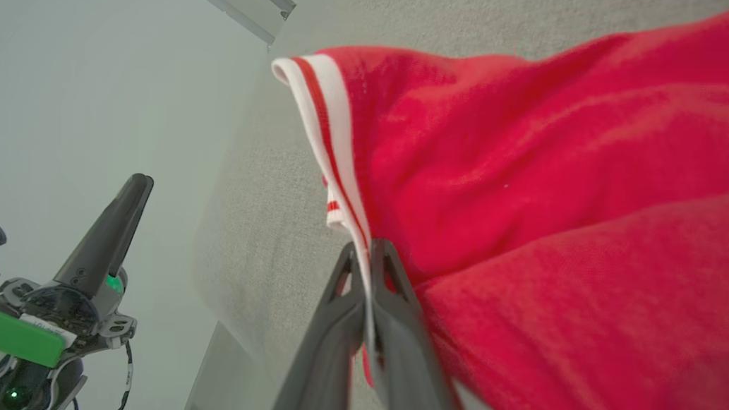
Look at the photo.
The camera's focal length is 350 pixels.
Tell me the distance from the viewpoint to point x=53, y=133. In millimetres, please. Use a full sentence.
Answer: Seen from the camera, point x=53, y=133 lies at a depth of 573 mm.
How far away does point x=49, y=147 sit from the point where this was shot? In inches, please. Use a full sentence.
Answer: In this image, the depth of point x=49, y=147 is roughly 22.5 in.
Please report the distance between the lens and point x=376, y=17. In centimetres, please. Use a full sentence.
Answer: Point x=376, y=17 lies at roughly 33.9 cm from the camera.
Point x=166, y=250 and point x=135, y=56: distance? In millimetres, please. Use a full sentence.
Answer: The actual distance between point x=166, y=250 and point x=135, y=56 is close to 374 mm.
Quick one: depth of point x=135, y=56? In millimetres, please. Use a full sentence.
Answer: The z-distance from the camera to point x=135, y=56 is 629 mm.
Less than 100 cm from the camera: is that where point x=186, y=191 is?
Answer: Yes
